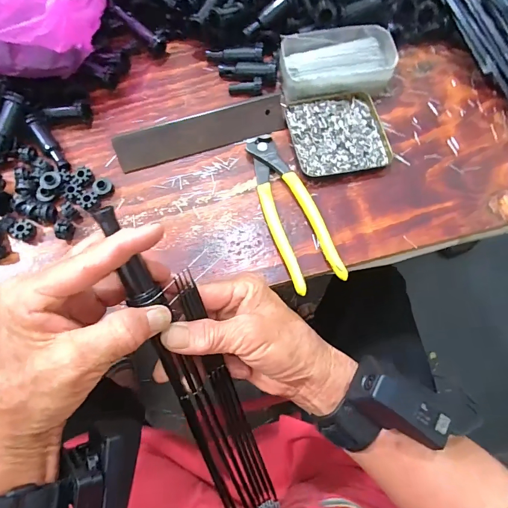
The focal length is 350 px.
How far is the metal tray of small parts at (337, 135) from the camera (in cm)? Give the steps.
Edge pixels: (291, 142), (383, 128)
Actual span parallel to the image plane ≈ 9.9 cm
Apparent span = √((383 - 291)² + (142 - 128)²) = 93 px
Depth = focal length · actual span / apparent span = 350 · 9.9 / 93 = 37.3 cm
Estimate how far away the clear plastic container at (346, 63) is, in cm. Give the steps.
Edge pixels: (279, 67), (398, 58)
Actual span parallel to the image plane ≈ 13.0 cm
Apparent span = √((398 - 279)² + (67 - 58)²) = 119 px
Depth = focal length · actual span / apparent span = 350 · 13.0 / 119 = 38.2 cm
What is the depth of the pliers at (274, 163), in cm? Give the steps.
Edge pixels: (268, 134), (334, 272)
Actual span parallel to the image plane ≈ 14.9 cm
Apparent span = √((334 - 268)² + (272 - 134)²) = 153 px
Depth = focal length · actual span / apparent span = 350 · 14.9 / 153 = 34.1 cm
